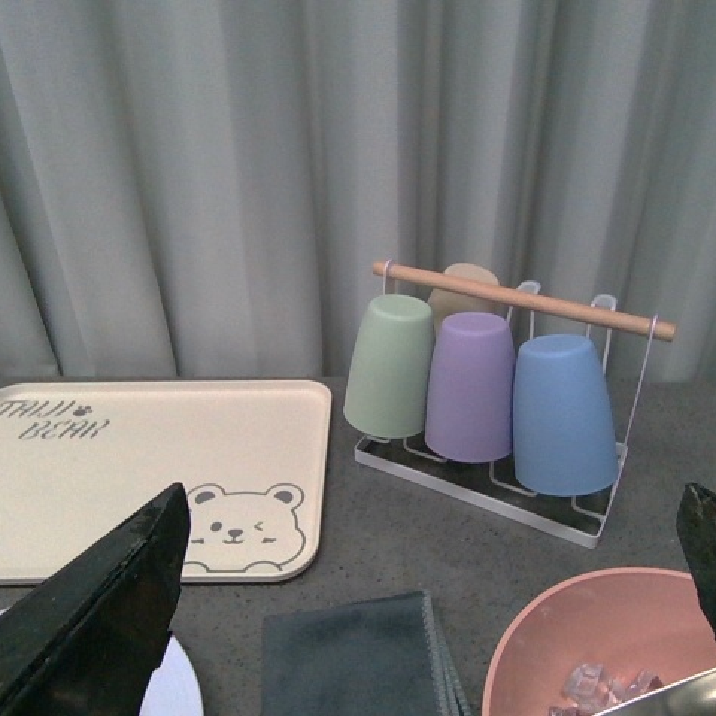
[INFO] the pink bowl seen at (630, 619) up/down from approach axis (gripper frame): Down 22.7 centimeters
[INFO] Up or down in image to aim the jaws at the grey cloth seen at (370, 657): Down
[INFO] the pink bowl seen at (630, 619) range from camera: 33.9 centimeters
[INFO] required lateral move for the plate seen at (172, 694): Left
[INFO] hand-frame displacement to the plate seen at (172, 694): Left 12.6 centimeters, down 26.8 centimeters, forward 12.5 centimeters
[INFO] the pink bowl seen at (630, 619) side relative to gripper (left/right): Right
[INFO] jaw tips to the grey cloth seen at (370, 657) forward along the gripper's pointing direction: 15.8 centimeters
